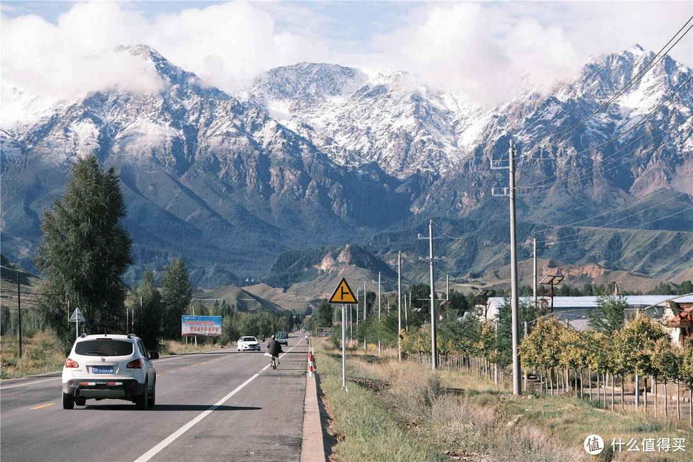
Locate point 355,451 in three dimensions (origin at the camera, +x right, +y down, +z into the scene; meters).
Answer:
(0.16, 3.78, 15.64)

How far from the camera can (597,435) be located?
24.8 m

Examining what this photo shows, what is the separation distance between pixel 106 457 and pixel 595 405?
2474 centimetres

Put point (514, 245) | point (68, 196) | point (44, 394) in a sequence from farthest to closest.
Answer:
point (68, 196)
point (514, 245)
point (44, 394)

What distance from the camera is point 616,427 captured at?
26.5 m

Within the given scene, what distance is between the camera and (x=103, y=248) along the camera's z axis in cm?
6228

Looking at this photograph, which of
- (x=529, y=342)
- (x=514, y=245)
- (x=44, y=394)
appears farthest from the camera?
(x=529, y=342)

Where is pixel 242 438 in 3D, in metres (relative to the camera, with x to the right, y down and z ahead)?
(-2.02, 4.05, 17.78)

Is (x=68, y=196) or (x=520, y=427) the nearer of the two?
(x=520, y=427)

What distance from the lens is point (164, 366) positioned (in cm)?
4984

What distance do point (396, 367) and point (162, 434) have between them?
35.5 metres

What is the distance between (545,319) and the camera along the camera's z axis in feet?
174

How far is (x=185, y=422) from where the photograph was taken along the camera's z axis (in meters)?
20.2

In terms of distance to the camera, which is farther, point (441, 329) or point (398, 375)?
point (441, 329)

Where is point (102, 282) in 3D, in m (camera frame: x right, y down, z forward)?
(-16.58, 3.52, 62.09)

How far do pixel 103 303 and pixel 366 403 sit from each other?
136 ft

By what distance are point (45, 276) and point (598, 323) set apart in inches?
1442

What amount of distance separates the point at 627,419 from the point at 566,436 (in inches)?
117

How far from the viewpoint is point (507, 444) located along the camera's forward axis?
20750 millimetres

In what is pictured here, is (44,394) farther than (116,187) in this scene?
No

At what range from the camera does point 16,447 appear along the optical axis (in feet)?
52.4

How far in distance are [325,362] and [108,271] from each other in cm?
1851

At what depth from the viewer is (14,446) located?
1611cm
